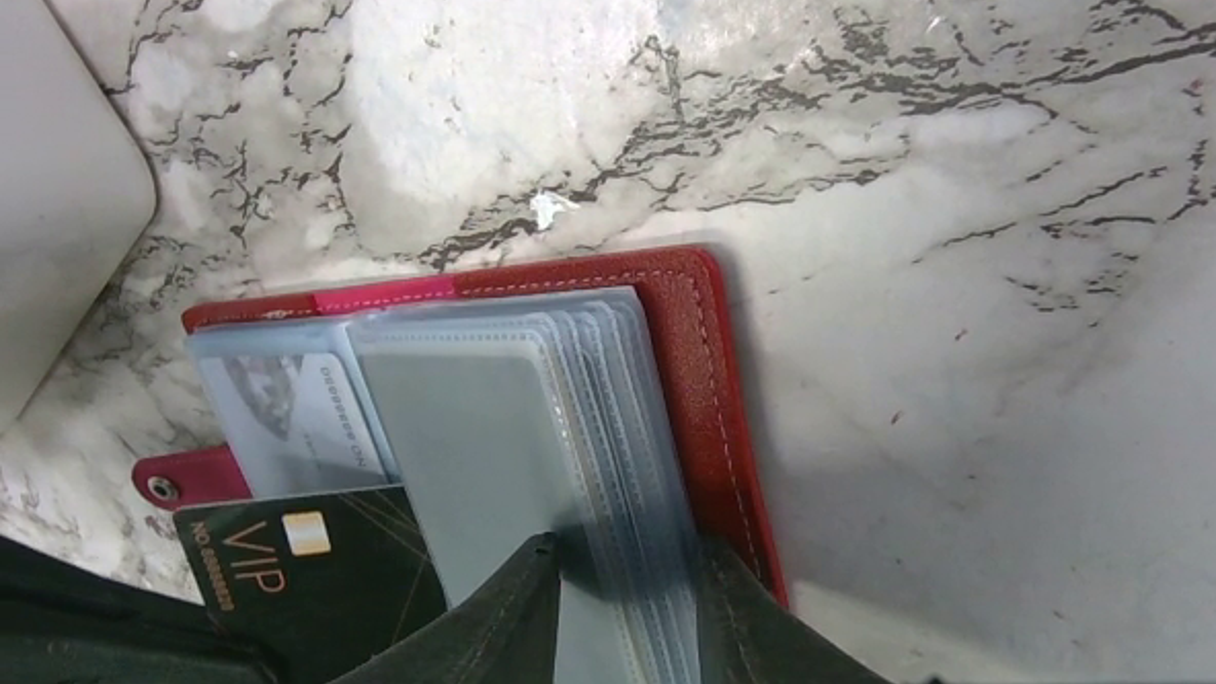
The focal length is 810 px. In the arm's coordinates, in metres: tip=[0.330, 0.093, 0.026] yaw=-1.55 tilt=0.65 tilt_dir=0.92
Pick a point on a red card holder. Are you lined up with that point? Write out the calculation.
Red card holder: at (678, 282)
Spot straight below the gripper: (632, 552)
Offset right in the image ≈ 0.007 m
Offset up in the image ≈ 0.050 m
Image right, in the arm's axes = (cos(yaw), sin(yaw)) = (cos(-1.55), sin(-1.55)) = (0.021, -1.000)
Image up, in the arm's axes = (-sin(yaw), cos(yaw)) = (1.000, 0.021)
Move = offset right * image right + offset up * image up = 0.007 * (0.021, -1.000) + 0.050 * (1.000, 0.021) = (0.050, -0.006) m
Goal = tip + move = (0.330, 0.093) + (0.050, -0.006) = (0.380, 0.087) m
Length of the move = sqrt(0.050^2 + (-0.006)^2) = 0.050 m
Lined up (within 0.02 m)? 0.050 >= 0.02, so no
